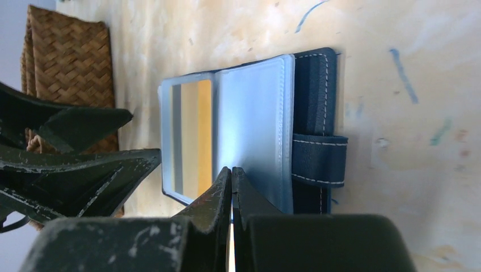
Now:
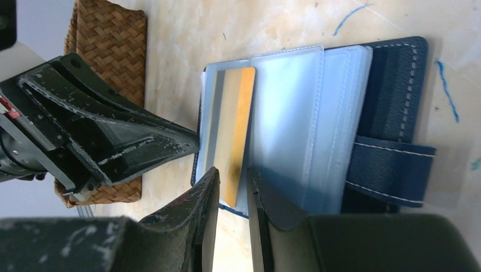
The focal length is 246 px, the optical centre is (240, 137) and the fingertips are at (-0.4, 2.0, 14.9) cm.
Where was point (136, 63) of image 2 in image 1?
[103, 76]
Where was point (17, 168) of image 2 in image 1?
out of view
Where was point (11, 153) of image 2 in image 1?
out of view
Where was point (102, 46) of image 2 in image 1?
[64, 62]
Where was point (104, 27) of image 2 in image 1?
[63, 41]
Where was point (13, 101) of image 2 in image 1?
out of view
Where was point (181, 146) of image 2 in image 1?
[149, 161]
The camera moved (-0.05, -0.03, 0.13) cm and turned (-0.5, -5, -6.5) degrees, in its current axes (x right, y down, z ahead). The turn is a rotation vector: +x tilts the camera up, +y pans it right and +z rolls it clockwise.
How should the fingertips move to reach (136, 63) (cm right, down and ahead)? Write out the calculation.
Same point in image 1: (103, 76)
Lens distortion: small
Corrected for the turn = (103, 76) rotated by (0.5, 5, 6.5) degrees = (137, 63)
Parallax in x = 137 - 136 = 1 px, too small to triangulate
Depth ≈ 31.9 cm
Right of the camera ≈ -13.6 cm
Down from the camera ≈ -9.8 cm
From the fingertips = (right, down, depth) - fingertips = (-13.6, -9.8, 31.9) - (-0.4, 2.0, 14.9) = (-13.2, -11.8, 17.0) cm
Between the fingers? no
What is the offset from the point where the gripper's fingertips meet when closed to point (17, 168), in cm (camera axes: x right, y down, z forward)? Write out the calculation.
Same point in image 1: out of view, so can't triangulate
Depth ≈ 19.6 cm
Right of the camera ≈ -18.1 cm
Down from the camera ≈ 2.5 cm
From the fingertips = (right, down, depth) - fingertips = (-18.1, 2.5, 19.6) - (-0.4, 2.0, 14.9) = (-17.7, 0.5, 4.7) cm
Between the fingers? no
